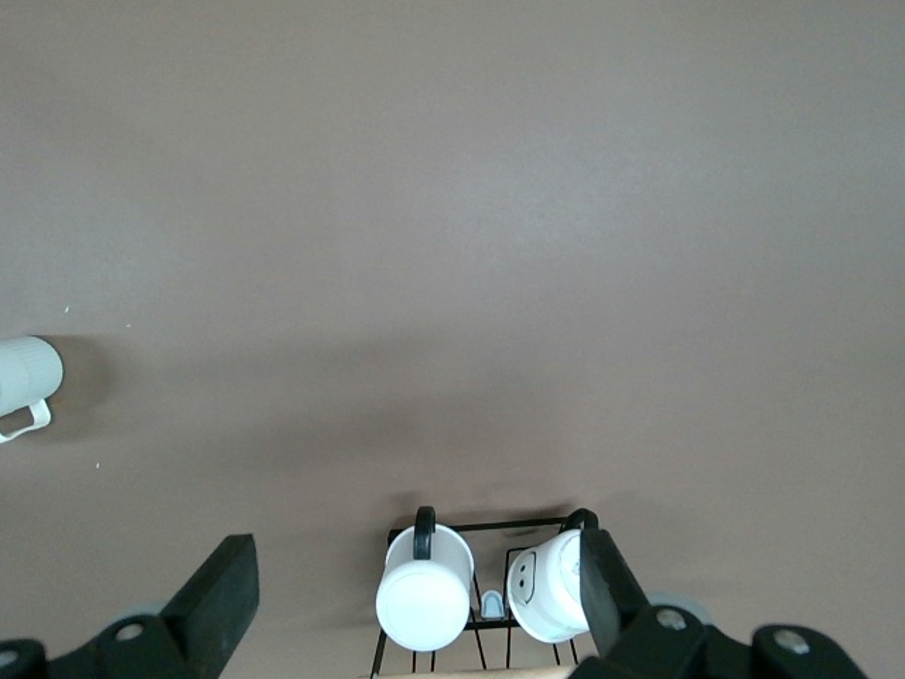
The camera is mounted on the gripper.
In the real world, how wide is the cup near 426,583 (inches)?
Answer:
about 3.1 in
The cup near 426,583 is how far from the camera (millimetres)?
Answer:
about 492 mm
